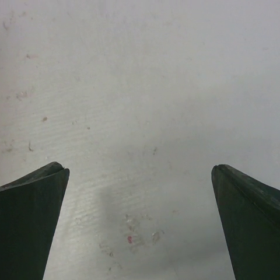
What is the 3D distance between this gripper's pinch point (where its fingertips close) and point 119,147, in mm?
71

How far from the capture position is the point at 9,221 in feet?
0.296

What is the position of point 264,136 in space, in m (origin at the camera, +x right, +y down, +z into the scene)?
(0.107, -0.003, 0.214)

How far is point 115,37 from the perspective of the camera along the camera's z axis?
0.255 meters

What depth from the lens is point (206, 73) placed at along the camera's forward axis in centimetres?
23.6

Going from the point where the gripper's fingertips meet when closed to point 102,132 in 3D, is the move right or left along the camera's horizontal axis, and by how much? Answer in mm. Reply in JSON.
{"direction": "left", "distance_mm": 32}

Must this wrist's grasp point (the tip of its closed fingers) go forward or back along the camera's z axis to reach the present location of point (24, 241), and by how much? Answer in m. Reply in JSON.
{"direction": "back", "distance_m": 0.048}

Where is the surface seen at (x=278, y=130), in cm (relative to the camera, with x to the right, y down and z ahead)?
(11.9, -0.8, 21.5)

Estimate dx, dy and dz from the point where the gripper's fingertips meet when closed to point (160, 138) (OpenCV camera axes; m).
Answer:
(0.018, -0.019, 0.069)

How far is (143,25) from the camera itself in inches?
10.14

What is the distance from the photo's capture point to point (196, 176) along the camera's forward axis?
0.207 meters

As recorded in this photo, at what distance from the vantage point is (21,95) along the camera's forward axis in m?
0.240

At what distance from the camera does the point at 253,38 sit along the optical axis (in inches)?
9.66

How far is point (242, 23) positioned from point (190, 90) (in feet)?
0.309

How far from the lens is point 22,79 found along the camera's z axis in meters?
0.245

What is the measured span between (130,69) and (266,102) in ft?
0.420

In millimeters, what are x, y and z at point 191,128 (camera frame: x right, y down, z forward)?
(45, -10, 220)

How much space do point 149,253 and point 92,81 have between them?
6.23 inches

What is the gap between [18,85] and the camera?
0.797 feet

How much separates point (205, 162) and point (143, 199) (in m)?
0.060

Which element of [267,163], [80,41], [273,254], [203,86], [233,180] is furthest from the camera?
[80,41]

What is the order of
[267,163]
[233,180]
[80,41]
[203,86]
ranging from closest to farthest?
[233,180]
[267,163]
[203,86]
[80,41]

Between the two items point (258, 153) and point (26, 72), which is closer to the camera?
point (258, 153)

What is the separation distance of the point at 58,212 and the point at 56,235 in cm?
7.1

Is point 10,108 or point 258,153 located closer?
point 258,153

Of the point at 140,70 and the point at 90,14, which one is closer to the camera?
the point at 140,70

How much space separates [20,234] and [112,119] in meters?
0.141
